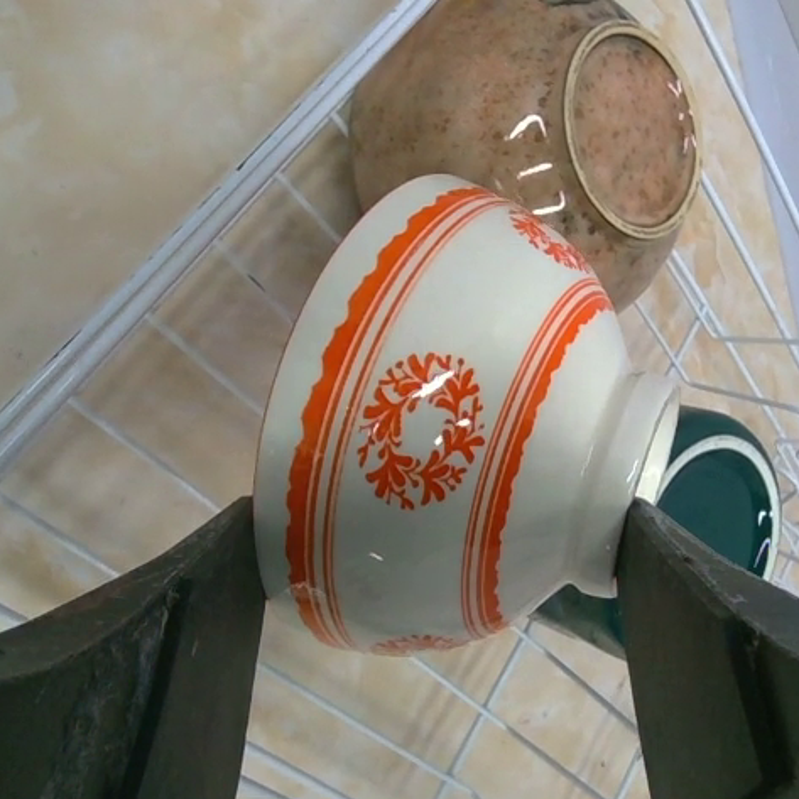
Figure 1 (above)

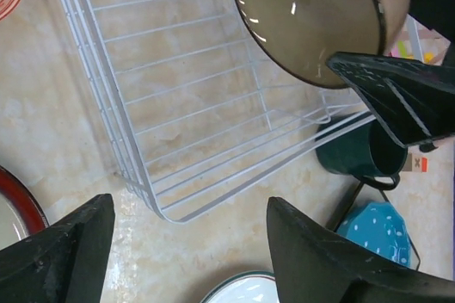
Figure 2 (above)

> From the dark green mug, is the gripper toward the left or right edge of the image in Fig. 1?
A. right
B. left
B.
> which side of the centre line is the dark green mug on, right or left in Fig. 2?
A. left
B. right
B.
